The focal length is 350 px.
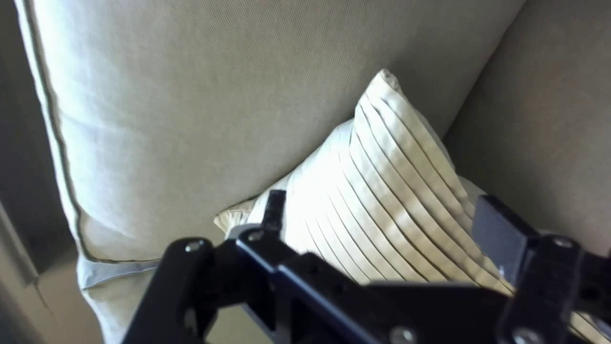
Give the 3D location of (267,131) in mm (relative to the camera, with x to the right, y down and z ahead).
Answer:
(-37, -38, 319)

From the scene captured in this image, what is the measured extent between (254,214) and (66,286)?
0.810 meters

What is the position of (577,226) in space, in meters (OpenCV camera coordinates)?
(0.289, 0.057, 0.376)

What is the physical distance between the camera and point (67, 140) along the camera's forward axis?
1.101 feet

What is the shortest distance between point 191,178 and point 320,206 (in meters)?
0.137

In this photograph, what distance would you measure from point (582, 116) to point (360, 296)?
15.11 inches

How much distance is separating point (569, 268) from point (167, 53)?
27.7 centimetres

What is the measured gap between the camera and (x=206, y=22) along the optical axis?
258 millimetres

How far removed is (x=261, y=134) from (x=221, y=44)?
0.086m

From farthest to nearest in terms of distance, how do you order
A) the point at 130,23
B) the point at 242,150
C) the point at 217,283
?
the point at 242,150
the point at 130,23
the point at 217,283

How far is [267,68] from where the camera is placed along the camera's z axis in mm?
282

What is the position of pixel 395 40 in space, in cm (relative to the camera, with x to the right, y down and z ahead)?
(7.4, -11.2, 29.7)

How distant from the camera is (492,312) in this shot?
86 millimetres

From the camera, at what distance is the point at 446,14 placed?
0.996ft

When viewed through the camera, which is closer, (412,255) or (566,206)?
(412,255)

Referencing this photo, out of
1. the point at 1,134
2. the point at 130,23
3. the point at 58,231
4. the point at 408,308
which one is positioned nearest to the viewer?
the point at 408,308

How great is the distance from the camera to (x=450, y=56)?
0.342 metres

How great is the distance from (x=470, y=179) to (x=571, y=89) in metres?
0.151

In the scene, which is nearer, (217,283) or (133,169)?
(217,283)

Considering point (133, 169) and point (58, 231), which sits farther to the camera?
point (58, 231)

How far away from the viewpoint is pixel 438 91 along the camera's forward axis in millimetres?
371

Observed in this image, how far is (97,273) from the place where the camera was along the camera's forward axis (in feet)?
1.642

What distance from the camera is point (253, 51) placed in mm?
273
